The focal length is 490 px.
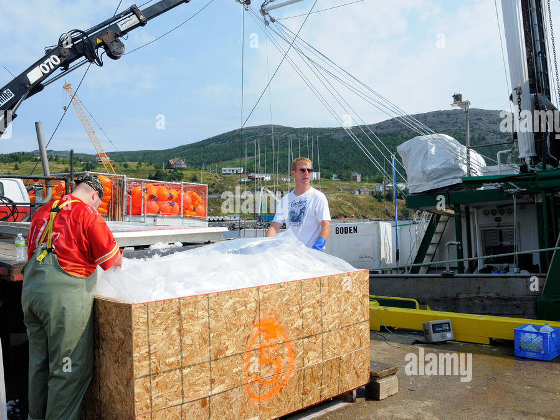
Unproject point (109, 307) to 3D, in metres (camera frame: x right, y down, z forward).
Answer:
(-1.12, 0.64, 3.17)

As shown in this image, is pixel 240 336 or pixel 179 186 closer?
pixel 240 336

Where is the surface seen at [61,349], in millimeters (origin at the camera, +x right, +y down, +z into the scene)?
(-1435, 914, 3131)

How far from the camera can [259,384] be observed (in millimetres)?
3656

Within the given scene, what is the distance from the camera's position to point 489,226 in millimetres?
11363

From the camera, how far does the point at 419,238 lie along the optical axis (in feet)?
51.7

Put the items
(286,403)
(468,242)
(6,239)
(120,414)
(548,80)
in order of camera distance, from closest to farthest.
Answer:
(120,414)
(286,403)
(6,239)
(548,80)
(468,242)

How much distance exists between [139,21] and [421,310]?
1155cm

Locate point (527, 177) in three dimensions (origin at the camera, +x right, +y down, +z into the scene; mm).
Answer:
(3825, -495, 7881)

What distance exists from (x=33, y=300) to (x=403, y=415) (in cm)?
321

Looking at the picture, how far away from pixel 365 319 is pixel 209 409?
186cm

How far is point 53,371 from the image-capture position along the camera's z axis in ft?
10.4

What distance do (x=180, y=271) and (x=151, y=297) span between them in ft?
1.95

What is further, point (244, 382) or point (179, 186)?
point (179, 186)

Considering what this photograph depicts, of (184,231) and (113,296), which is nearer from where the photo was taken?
(113,296)

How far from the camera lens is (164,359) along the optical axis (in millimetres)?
3075

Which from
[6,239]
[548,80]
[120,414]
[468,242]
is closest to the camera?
[120,414]

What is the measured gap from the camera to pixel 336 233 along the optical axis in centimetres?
1731

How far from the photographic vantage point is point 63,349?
313 cm

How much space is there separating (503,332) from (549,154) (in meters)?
3.46

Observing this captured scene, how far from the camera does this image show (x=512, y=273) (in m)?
8.53

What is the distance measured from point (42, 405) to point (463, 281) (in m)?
7.42

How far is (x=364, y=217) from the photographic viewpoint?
3928 cm
